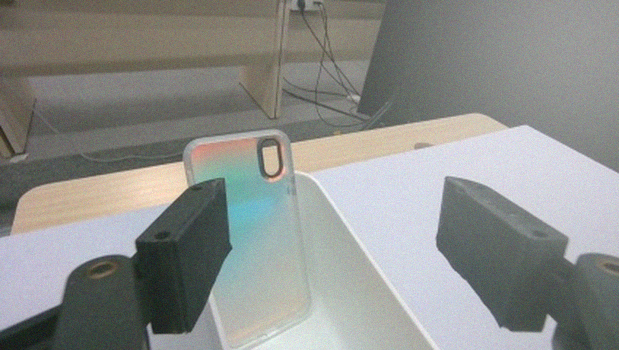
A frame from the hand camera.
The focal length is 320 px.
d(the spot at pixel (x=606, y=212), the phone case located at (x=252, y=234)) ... 18.9 in
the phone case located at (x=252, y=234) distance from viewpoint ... 8.8 in
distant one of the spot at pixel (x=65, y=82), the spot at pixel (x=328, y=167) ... The spot at pixel (x=65, y=82)
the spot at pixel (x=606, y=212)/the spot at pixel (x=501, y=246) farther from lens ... The spot at pixel (x=606, y=212)
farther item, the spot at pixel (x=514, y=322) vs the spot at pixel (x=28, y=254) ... The spot at pixel (x=28, y=254)
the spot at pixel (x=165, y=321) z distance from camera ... 2.7 in
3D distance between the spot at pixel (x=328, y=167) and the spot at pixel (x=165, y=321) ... 15.3 in
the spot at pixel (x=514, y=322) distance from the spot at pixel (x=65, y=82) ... 93.2 in
